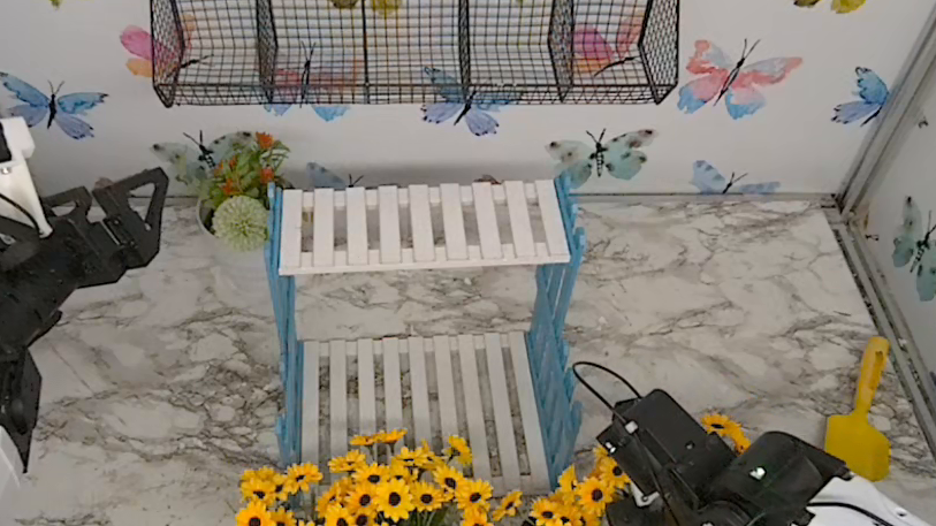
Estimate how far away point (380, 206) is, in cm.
84.8
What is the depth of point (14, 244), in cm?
64.8
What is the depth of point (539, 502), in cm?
77.0
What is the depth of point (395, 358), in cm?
104.6
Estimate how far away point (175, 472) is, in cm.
97.3
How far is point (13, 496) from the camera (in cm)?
53.8
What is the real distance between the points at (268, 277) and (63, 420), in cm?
37.7
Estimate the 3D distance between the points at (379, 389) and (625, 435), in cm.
41.9
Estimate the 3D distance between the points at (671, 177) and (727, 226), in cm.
10.7
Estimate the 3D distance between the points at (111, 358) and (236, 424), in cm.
19.1
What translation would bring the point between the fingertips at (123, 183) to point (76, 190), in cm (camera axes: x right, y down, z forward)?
-4.5, 0.4, 1.3
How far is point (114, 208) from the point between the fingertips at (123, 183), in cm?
9.8
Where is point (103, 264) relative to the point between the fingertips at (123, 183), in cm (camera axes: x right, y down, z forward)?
1.0, 7.0, -8.3
